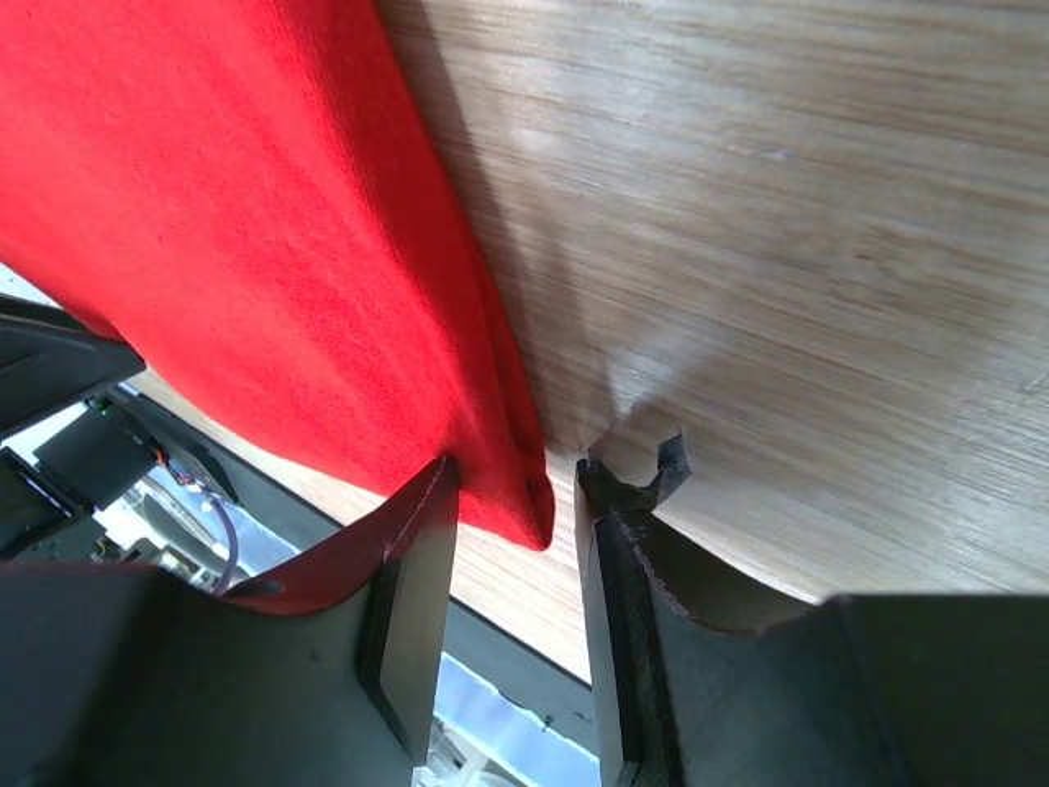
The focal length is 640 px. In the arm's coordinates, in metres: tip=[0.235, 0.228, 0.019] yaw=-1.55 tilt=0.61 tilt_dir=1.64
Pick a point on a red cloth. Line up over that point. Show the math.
Red cloth: pixel (227, 192)
Going straight down, the gripper lands at: (514, 470)
Gap right in the image ≈ -0.070 m
Gap up in the image ≈ 0.048 m
Image right, in the arm's axes = (cos(yaw), sin(yaw)) = (cos(-1.55), sin(-1.55)) = (0.021, -1.000)
Image up, in the arm's axes = (-sin(yaw), cos(yaw)) = (1.000, 0.021)
Move = gap right * image right + gap up * image up = -0.070 * (0.021, -1.000) + 0.048 * (1.000, 0.021) = (0.047, 0.071) m
New position = tip + move = (0.235, 0.228) + (0.047, 0.071) = (0.282, 0.299) m
Distance to move = sqrt(0.047^2 + 0.071^2) = 0.085 m
Lined up already (within 0.02 m)? 0.085 >= 0.02, so no
